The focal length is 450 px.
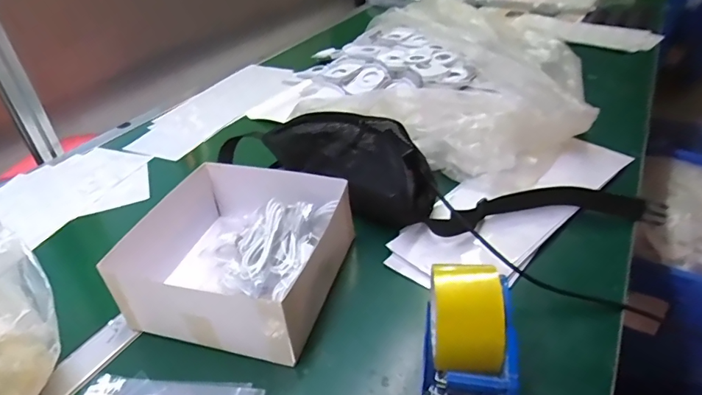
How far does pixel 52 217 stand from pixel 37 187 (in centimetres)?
13.0

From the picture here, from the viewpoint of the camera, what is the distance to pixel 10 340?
1.247 ft

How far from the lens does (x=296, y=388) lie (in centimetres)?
42.6

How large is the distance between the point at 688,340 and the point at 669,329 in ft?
0.132

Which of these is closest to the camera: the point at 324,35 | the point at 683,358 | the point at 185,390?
the point at 185,390

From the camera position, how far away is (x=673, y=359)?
98.1cm

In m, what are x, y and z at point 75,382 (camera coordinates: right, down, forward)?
(-0.284, 0.191, 0.463)

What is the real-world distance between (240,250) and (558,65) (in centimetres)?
79.2

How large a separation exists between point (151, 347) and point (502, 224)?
430 millimetres

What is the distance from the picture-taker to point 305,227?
53.3cm

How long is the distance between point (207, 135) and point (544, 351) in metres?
0.699

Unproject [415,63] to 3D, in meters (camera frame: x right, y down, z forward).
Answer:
(0.123, -0.256, 0.855)

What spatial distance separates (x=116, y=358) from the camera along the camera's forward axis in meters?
0.456

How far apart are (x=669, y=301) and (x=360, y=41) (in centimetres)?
86.3

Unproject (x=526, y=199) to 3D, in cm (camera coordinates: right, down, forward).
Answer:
(23.1, 0.2, 59.1)

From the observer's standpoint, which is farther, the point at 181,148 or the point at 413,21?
the point at 413,21

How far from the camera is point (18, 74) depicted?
75.2 centimetres

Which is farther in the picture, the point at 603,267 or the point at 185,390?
the point at 603,267

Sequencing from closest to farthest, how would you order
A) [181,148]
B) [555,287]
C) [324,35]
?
[555,287] → [181,148] → [324,35]

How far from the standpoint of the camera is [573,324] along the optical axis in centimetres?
46.5

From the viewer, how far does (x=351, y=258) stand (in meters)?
0.562

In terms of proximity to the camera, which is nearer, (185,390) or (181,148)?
(185,390)

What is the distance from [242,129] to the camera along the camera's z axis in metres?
0.894
